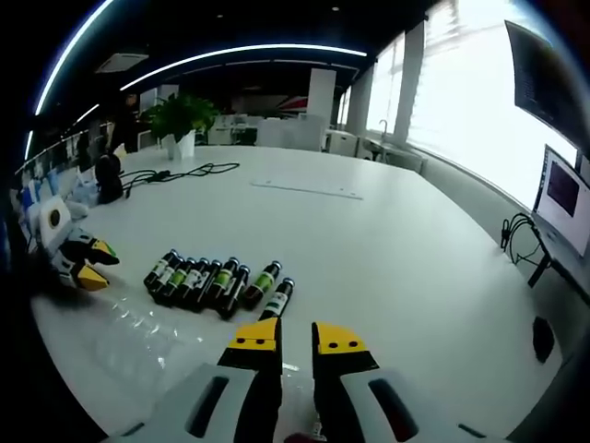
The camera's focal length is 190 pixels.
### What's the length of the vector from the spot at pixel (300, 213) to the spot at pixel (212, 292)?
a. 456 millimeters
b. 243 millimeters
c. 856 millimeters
b. 243 millimeters

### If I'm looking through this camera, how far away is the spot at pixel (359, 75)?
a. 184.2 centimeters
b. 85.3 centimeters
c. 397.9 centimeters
c. 397.9 centimeters

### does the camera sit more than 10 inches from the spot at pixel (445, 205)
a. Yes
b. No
a. Yes

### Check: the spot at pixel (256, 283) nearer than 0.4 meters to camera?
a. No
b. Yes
b. Yes

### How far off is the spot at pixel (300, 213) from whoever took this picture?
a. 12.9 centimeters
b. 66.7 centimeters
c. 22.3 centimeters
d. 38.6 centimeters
d. 38.6 centimeters

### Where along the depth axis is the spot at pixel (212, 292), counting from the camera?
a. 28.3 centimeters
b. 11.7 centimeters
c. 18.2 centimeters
c. 18.2 centimeters

